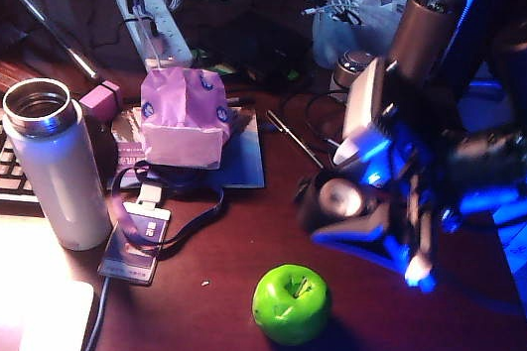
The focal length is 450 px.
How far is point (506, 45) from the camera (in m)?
0.280
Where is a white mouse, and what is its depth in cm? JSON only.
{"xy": [54, 331], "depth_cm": 46.3}
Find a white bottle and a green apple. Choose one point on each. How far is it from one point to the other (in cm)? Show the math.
White bottle: pixel (56, 166), depth: about 42.1 cm
Green apple: pixel (291, 302), depth: about 44.0 cm
Offset across the image: about 25.7 cm
Depth offset = 44.0 - 42.1 = 1.9 cm
Straight-line distance = sqrt(offset across the image^2 + depth offset^2) = sqrt(25.7^2 + 1.9^2) = 25.8 cm
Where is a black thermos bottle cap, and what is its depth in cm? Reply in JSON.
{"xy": [339, 195], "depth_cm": 39.2}
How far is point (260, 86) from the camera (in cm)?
73.5
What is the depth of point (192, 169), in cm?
60.0
